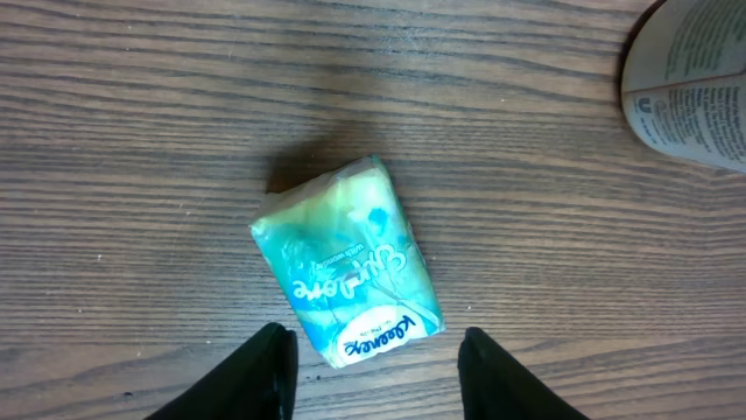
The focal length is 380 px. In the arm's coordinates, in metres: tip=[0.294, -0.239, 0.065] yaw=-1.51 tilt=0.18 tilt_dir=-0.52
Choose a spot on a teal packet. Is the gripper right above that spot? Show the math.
Teal packet: at (330, 226)
Going straight down, the gripper lands at: (361, 279)
Gap right in the image ~ -0.010 m
Gap up in the image ~ 0.019 m
Image right, in the arm's axes = (cos(yaw), sin(yaw)) = (cos(-1.51), sin(-1.51)) = (0.061, -0.998)
Image up, in the arm's axes = (-sin(yaw), cos(yaw)) = (0.998, 0.061)
Move = gap right * image right + gap up * image up = -0.010 * (0.061, -0.998) + 0.019 * (0.998, 0.061) = (0.018, 0.011) m
New position = tip + move = (0.294, -0.239) + (0.018, 0.011) = (0.312, -0.228) m
Distance to move = sqrt(0.018**2 + 0.011**2) = 0.021 m
Lined up (within 0.02 m)? 0.021 >= 0.02, so no
